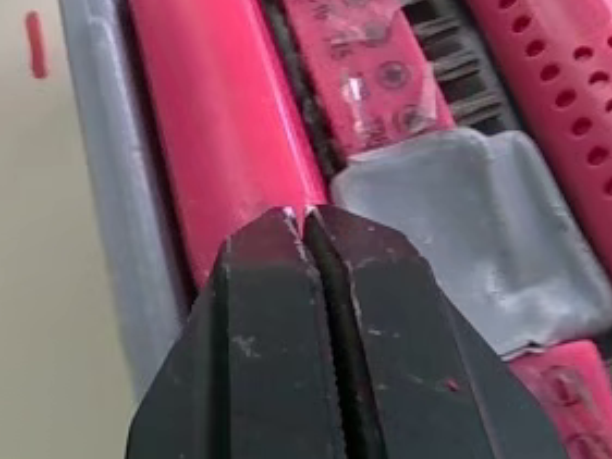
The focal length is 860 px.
estimated 3D distance, the point at x=319, y=85 to the smooth pink handle at x=223, y=109: 1.4 cm
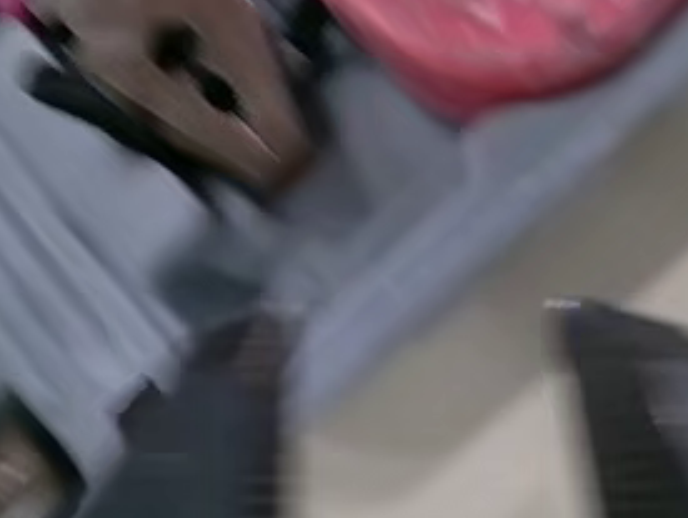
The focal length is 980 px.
estimated 3D distance, the point at x=464, y=426 to the point at x=36, y=211: 7.3 cm
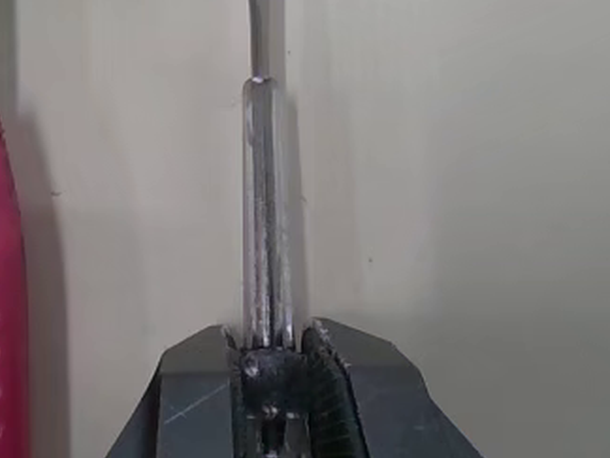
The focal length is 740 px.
estimated 3D distance, the slim screwdriver at x=256, y=178 to the point at x=168, y=308: 2.2 cm
